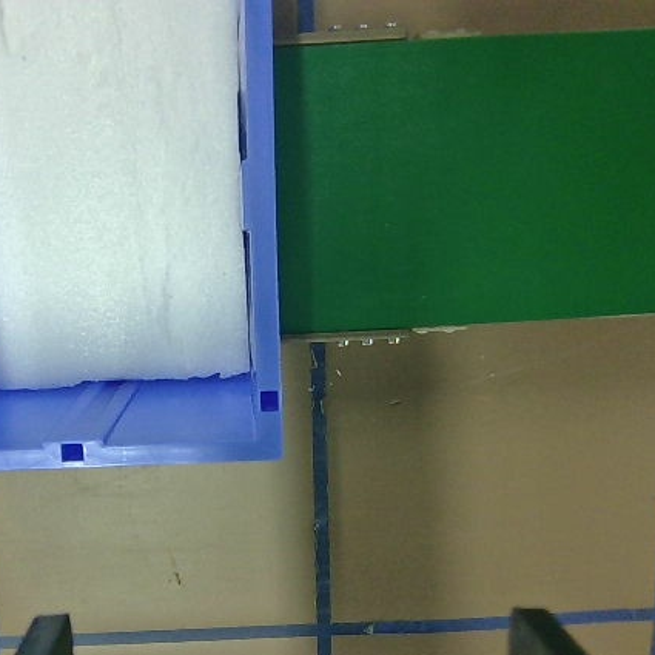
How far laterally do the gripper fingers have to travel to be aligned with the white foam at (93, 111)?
93 millimeters to the left

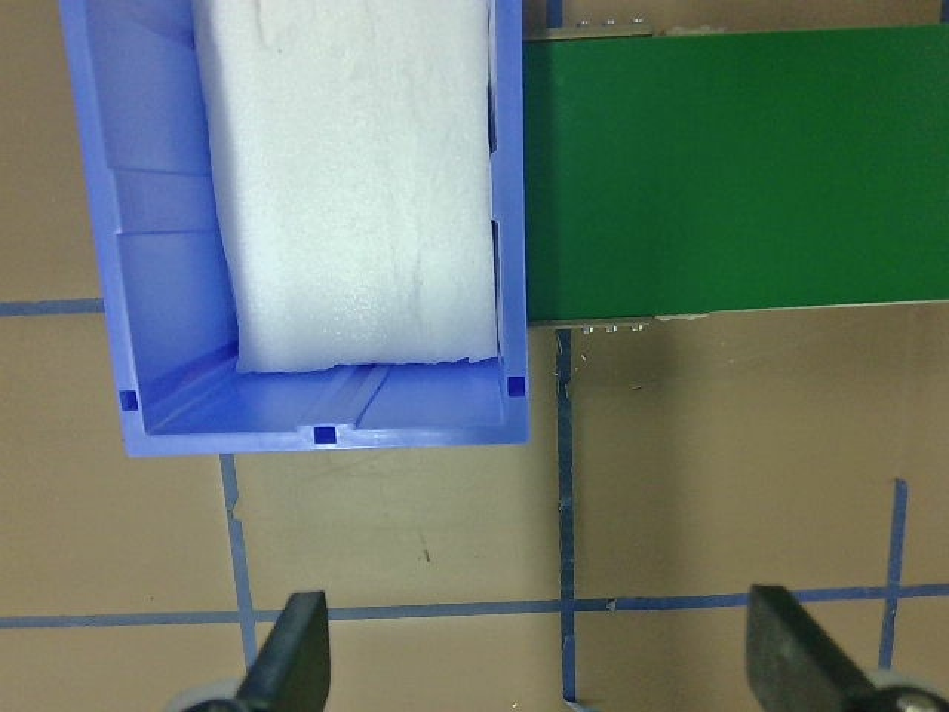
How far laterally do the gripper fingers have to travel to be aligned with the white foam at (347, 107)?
92 millimeters to the left

